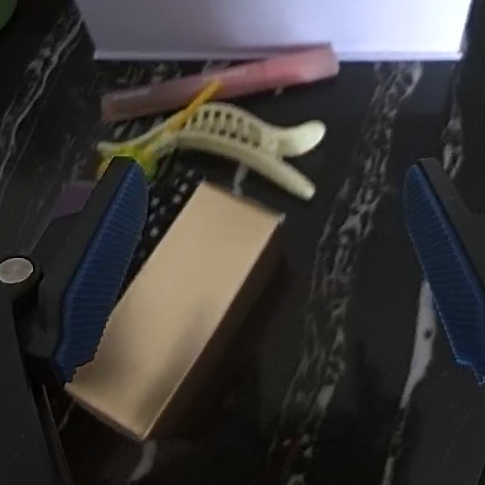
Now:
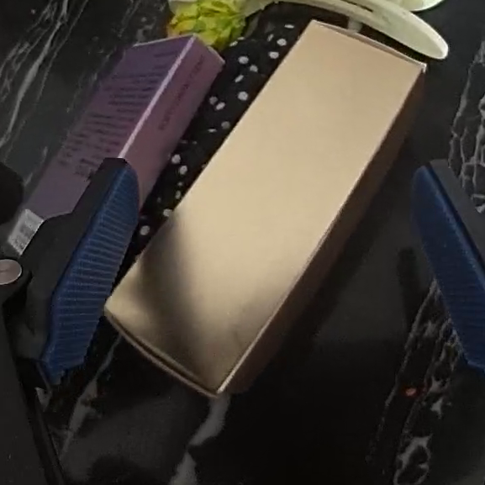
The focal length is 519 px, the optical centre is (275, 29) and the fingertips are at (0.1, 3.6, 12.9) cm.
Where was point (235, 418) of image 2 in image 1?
[162, 461]
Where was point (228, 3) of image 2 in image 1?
[143, 154]
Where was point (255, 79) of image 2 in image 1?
[164, 219]
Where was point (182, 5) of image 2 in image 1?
[108, 152]
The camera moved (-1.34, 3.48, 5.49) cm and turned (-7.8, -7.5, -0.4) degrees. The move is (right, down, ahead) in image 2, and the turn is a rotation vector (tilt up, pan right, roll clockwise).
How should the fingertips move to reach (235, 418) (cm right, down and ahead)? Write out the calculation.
In image 1: (162, 461)
Lens distortion: too large to triangulate
Depth ≈ 12.1 cm
Right of the camera ≈ -1.2 cm
Down from the camera ≈ 11.5 cm
From the fingertips = (right, down, depth) − fingertips = (-1.2, 11.5, 12.1) − (0.1, 3.6, 12.9) = (-1.3, 7.9, -0.8) cm
Between the fingers? no
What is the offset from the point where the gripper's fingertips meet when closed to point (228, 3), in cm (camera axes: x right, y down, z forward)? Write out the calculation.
In image 1: (143, 154)
Lens distortion: too large to triangulate
Depth ≈ 18.7 cm
Right of the camera = (x − centre x) × depth / focal length = (228 − 275) × 18.7 / 519 = -1.7 cm
Down from the camera = (y − centre y) × depth / focal length = (3 − 29) × 18.7 / 519 = -0.9 cm
From the fingertips = (right, down, depth) − fingertips = (-1.7, -0.9, 18.7) − (0.1, 3.6, 12.9) = (-1.8, -4.5, 5.8) cm
Between the fingers? no
